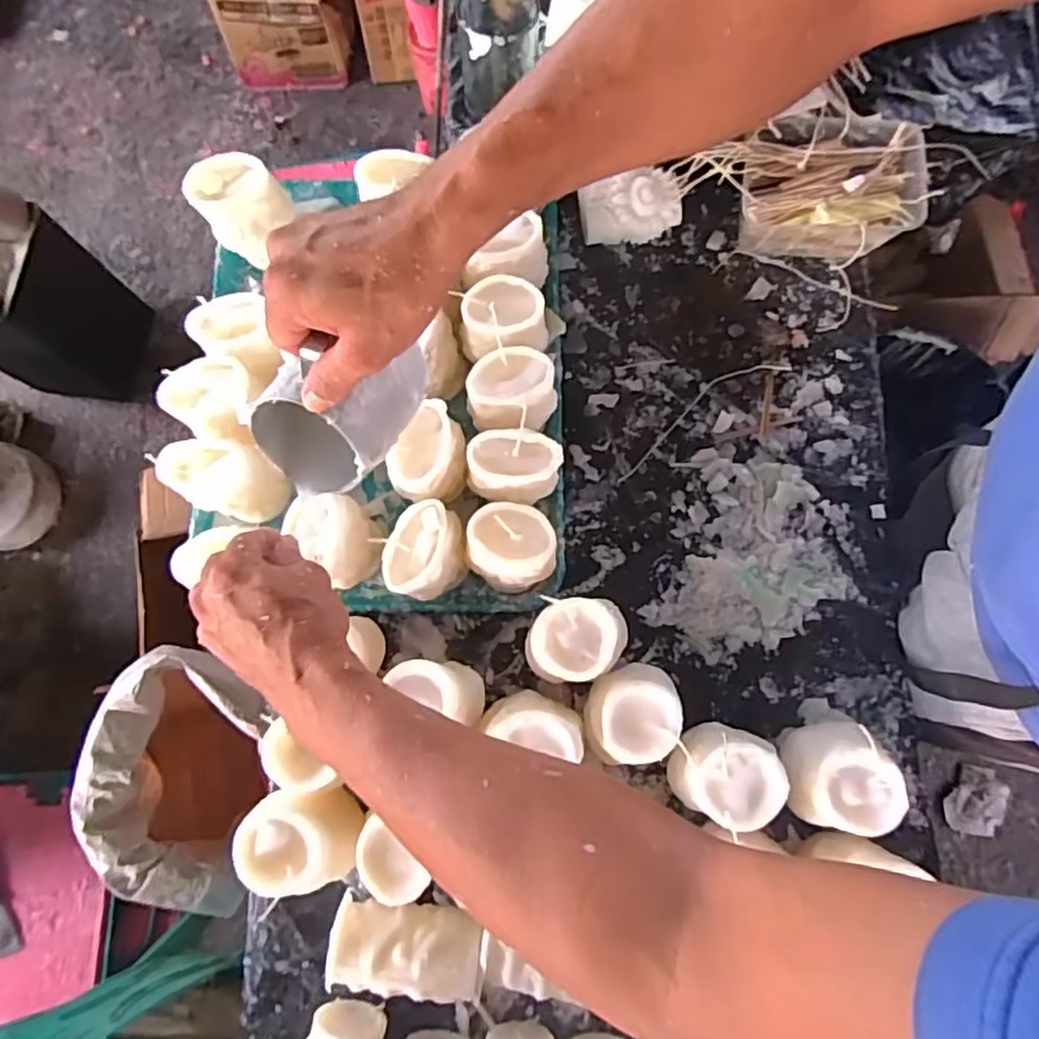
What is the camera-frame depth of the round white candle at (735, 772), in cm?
52.3
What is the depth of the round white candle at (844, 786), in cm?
51.1
